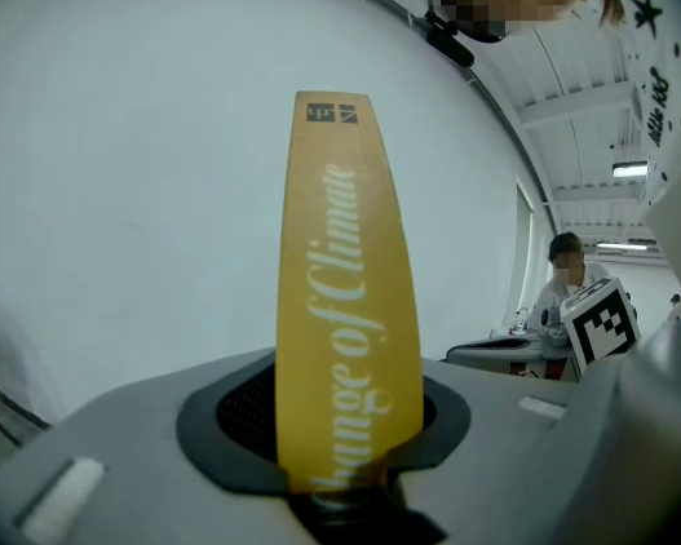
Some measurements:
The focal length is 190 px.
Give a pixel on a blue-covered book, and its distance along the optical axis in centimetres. No blue-covered book visible
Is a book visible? Yes
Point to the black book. Not found
